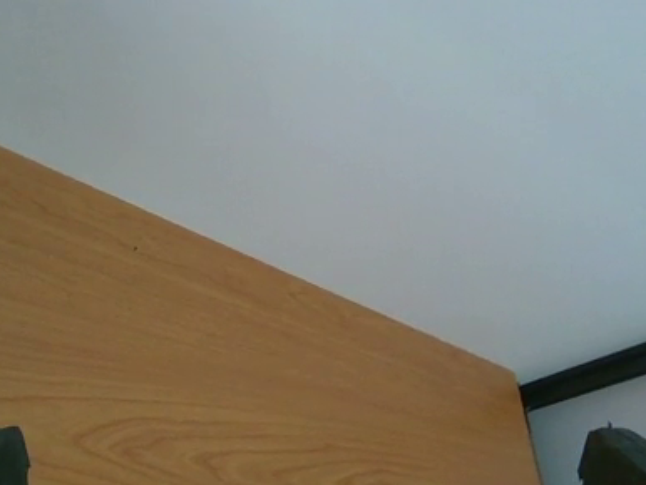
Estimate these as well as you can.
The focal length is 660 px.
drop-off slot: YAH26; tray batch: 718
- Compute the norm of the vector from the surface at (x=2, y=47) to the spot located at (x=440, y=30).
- Roughly 10.6 in
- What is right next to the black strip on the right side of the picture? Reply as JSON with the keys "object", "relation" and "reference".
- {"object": "wood-grain panel", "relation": "next to", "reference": "black strip"}
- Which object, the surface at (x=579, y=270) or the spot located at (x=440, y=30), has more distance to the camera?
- The surface at (x=579, y=270)
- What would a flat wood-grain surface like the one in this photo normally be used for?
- A surface like that is normally used for setting things down or working on, like a tabletop.
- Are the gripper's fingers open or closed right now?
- The gripper is open, with its two dark fingertips far apart at the bottom corners.
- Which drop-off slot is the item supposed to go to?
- Slot YAH26
